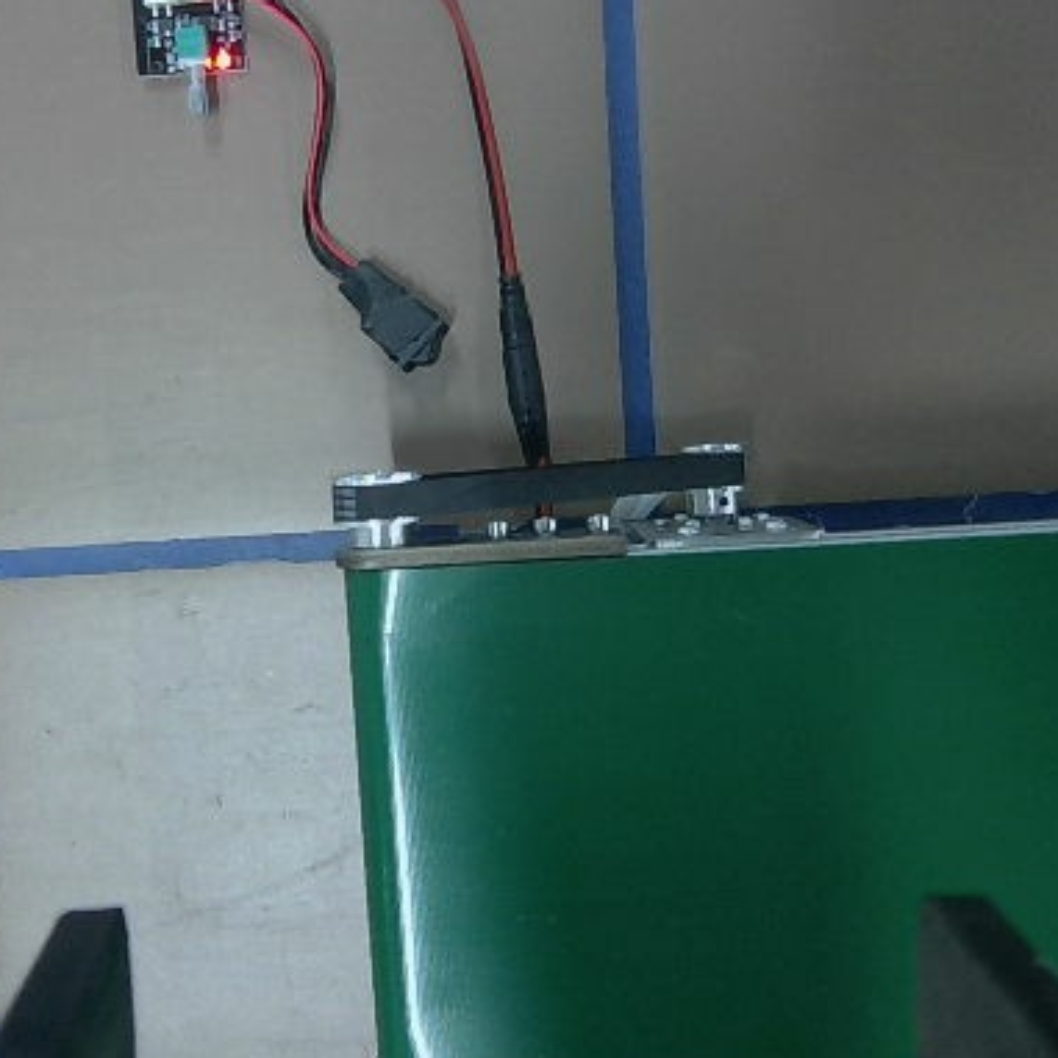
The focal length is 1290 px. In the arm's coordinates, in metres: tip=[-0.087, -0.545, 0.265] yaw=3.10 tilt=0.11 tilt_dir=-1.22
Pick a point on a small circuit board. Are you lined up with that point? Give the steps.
Small circuit board: pixel (187, 6)
Where the gripper would land: (493, 663)
Offset right in the picture ≈ -0.096 m
Offset up in the picture ≈ 0.204 m
Picture right, in the arm's axes = (cos(yaw), sin(yaw)) = (cos(3.10), sin(3.10)) = (-0.999, 0.042)
Picture up, in the arm's axes = (-sin(yaw), cos(yaw)) = (-0.042, -0.999)
Move = offset right × picture right + offset up × picture up = -0.096 × (-0.999, 0.042) + 0.204 × (-0.042, -0.999) = (0.087, -0.208) m
Goal = tip + move = (-0.087, -0.545) + (0.087, -0.208) = (0.000, -0.753) m
Length of the move = √(0.087² + (-0.208)²) = 0.225 m
Lined up (within 0.02 m)? 0.225 ≥ 0.02, so no
